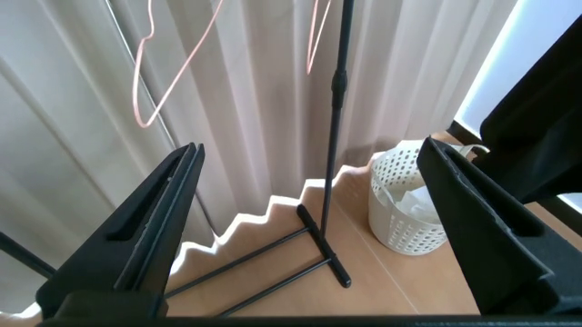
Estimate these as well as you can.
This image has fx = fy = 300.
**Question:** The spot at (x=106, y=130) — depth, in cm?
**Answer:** Roughly 73.7 cm.

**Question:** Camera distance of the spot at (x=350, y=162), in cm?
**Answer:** It's roughly 148.4 cm from the lens.

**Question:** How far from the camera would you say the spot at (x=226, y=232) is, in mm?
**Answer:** It's roughly 1342 mm from the lens.

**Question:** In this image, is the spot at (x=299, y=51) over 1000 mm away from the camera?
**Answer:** no

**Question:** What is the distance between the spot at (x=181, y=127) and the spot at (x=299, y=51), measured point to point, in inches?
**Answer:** Estimated: 15.2 in.

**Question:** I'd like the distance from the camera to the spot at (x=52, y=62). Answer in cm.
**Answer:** I'd say 57.9 cm.

